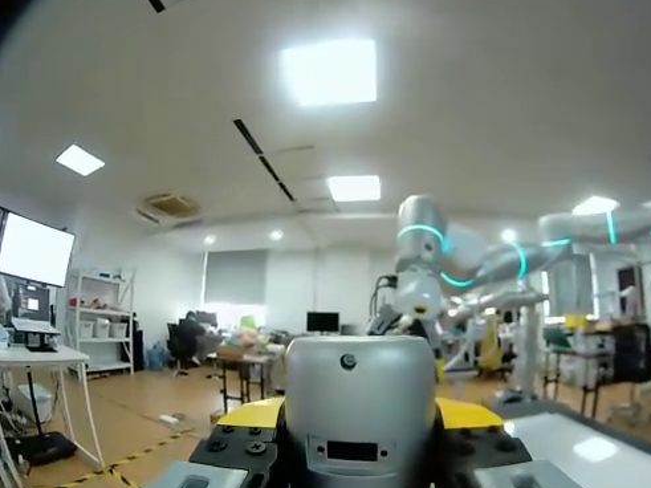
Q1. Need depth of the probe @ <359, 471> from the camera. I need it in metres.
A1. 0.059 metres

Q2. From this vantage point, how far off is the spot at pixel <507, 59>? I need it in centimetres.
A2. 131.1 centimetres

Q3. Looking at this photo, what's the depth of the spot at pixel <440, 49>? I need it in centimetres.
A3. 141.3 centimetres

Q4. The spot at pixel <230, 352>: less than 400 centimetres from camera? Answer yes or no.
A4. yes

